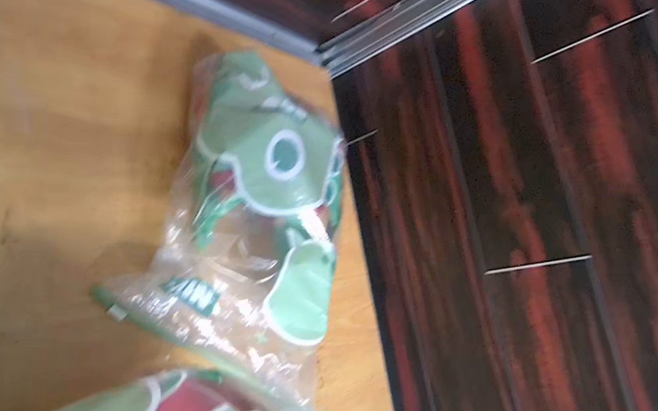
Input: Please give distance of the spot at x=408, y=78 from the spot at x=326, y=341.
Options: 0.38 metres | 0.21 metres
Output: 0.38 metres
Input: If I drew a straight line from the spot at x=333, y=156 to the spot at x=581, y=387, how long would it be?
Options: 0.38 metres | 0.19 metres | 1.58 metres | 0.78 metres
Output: 0.38 metres
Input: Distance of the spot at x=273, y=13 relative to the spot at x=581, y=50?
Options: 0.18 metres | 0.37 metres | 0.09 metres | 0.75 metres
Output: 0.37 metres
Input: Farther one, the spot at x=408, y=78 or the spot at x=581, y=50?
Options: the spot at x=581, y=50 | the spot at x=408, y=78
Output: the spot at x=408, y=78
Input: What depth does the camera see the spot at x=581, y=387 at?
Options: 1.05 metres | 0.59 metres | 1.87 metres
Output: 0.59 metres
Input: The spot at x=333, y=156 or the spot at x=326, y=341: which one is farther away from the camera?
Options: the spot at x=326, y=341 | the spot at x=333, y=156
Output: the spot at x=326, y=341
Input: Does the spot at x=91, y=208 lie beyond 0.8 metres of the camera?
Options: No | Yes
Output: No
